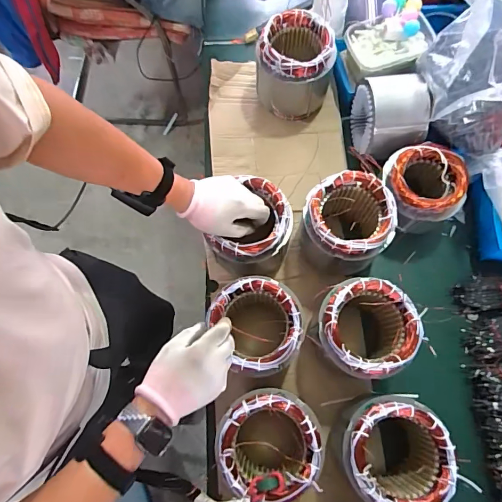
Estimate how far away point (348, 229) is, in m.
0.63
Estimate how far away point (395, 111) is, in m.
0.70
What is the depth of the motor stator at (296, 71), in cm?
81.2
